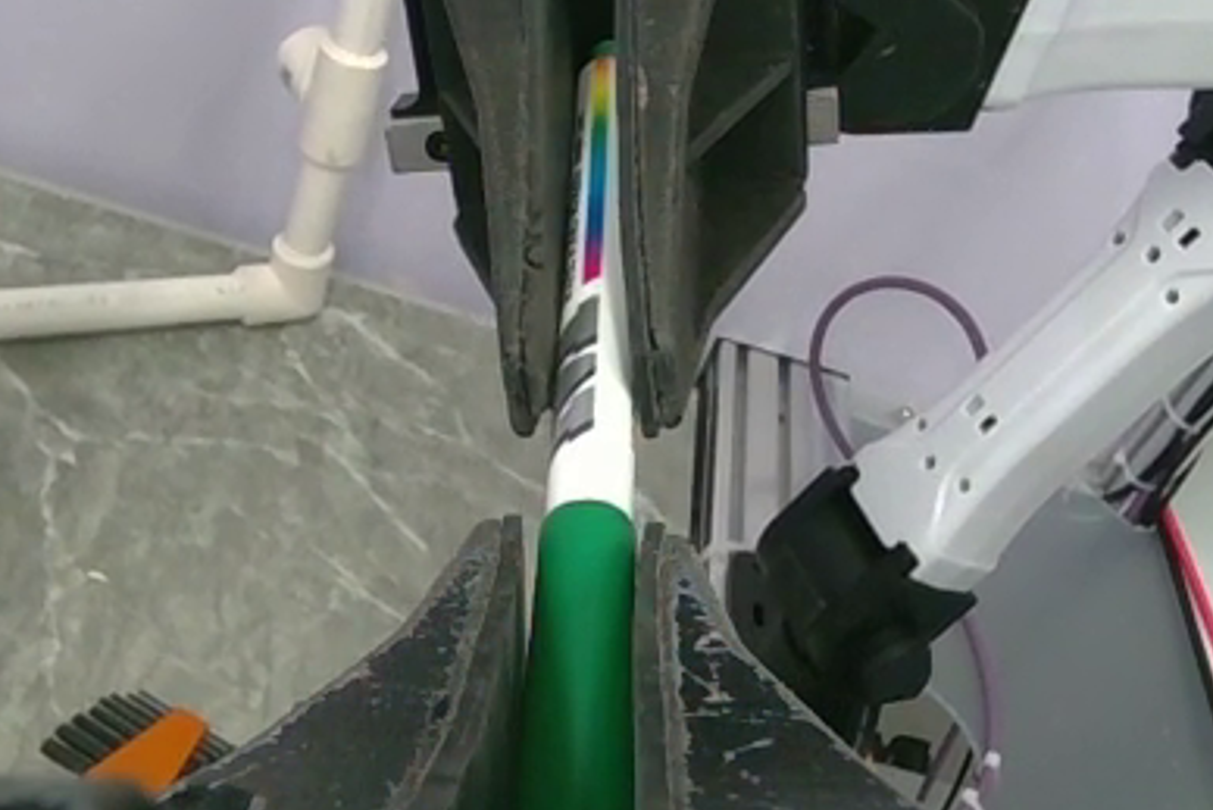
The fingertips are 41cm off the table.
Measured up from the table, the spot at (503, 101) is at 43cm.
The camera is 52cm above the table.
